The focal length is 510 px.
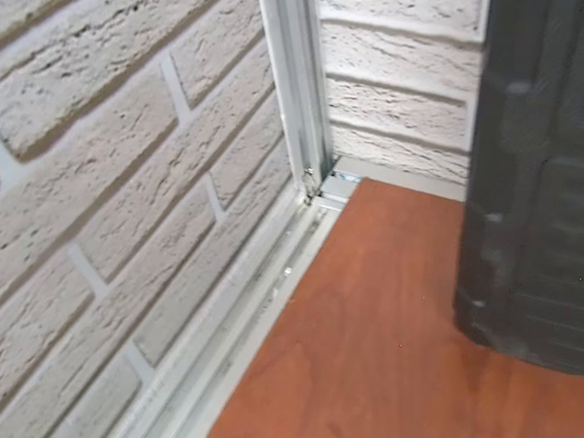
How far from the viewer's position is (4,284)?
28.4cm

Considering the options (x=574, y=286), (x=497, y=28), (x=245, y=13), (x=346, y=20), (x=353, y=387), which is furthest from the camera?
(x=346, y=20)

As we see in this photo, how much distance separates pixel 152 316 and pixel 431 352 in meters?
0.20

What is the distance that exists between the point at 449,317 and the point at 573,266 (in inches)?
5.13

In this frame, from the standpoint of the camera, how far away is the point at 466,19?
15.10 inches

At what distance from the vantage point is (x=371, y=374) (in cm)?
34.0

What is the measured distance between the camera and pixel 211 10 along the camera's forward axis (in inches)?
14.64

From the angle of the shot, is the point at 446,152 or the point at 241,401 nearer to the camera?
the point at 241,401

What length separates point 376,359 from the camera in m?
0.35

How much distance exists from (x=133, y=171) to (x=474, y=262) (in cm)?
21.4

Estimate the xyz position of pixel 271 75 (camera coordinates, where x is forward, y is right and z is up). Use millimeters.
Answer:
(449, -12, 110)

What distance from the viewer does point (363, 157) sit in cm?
50.4

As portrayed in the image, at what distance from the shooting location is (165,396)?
0.37 m

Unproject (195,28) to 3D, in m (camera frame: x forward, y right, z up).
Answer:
(0.364, -0.058, 0.115)

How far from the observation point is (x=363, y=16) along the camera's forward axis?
1.411 feet

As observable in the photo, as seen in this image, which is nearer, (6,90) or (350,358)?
(6,90)

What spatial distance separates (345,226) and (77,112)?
0.22 metres

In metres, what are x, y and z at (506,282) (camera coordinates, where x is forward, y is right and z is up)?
(0.268, 0.122, -0.033)

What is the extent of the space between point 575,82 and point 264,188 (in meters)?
0.32

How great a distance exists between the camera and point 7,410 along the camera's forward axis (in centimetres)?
30.0

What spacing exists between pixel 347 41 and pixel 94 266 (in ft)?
0.87

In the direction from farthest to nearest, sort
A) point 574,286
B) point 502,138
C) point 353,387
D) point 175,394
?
point 175,394
point 353,387
point 574,286
point 502,138

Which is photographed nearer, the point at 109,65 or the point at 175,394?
the point at 109,65
